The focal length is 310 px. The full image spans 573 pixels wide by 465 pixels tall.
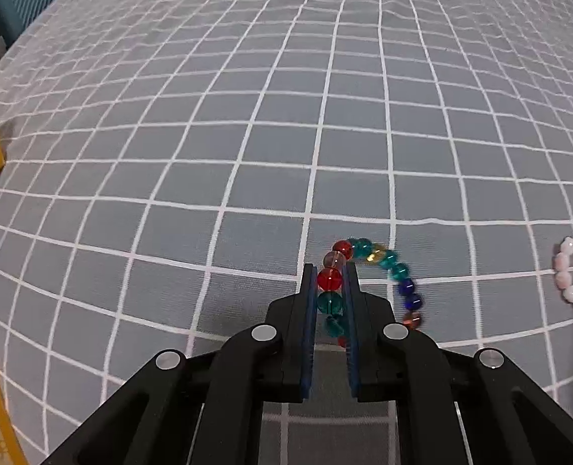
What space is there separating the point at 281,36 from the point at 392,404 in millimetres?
334

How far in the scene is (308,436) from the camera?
4.87 inches

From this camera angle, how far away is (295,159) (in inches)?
7.82

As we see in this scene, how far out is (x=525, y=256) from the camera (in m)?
0.153

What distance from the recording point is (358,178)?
18.9cm

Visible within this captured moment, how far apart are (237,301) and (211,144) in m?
0.114

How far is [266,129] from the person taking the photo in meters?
0.213

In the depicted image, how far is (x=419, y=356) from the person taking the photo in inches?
2.48

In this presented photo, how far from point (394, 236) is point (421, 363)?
11.7 centimetres

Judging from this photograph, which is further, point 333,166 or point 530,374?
point 333,166

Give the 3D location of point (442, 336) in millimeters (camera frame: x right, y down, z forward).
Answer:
(79, 56, 140)

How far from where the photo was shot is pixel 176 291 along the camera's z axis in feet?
0.528

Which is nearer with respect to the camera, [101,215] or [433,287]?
[433,287]

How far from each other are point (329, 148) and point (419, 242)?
3.42 inches

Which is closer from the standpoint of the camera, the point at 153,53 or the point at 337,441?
the point at 337,441

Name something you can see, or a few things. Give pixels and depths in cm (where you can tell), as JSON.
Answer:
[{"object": "grey checked bedspread", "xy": [280, 98], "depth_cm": 23.0}, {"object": "multicoloured bead bracelet", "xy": [398, 274]}]

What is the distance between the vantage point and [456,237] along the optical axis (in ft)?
0.542

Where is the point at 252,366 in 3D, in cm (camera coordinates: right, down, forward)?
(-0.8, 3.0, 6.6)
